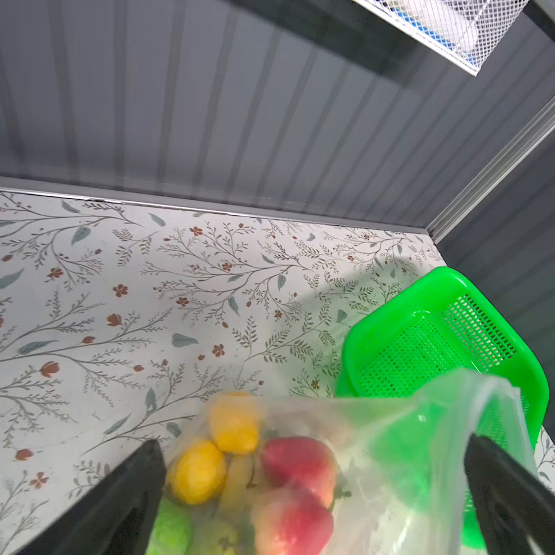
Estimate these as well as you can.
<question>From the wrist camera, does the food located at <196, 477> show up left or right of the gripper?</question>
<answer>Left.</answer>
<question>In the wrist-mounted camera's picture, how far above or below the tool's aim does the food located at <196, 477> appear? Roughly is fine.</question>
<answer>177 mm down.</answer>
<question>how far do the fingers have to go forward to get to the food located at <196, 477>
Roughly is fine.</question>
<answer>About 109 mm.</answer>
